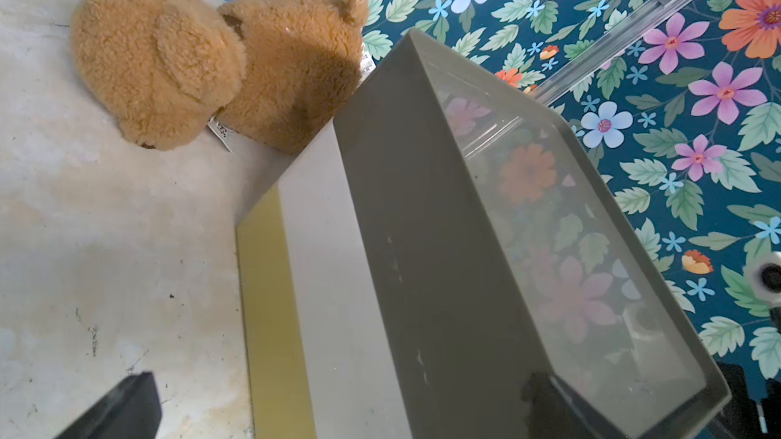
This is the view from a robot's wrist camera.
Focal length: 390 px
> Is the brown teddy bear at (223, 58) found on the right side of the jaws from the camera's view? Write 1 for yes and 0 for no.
0
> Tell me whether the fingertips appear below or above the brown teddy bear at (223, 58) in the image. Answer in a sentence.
The fingertips appear below the brown teddy bear at (223, 58) in the image.
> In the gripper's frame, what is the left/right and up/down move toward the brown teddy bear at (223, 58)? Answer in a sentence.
In the gripper frame, pointing the fingers straight at the brown teddy bear at (223, 58) calls for a shift of 8.4 cm left and 3.3 cm up.
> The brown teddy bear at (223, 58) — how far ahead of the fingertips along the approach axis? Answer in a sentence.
The along-axis distance from the fingertips to the brown teddy bear at (223, 58) works out to 20.6 cm.
